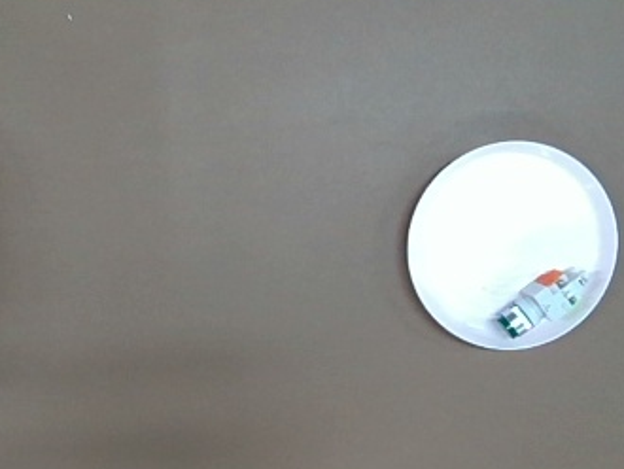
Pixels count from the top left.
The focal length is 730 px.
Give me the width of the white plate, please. 0.185 meters
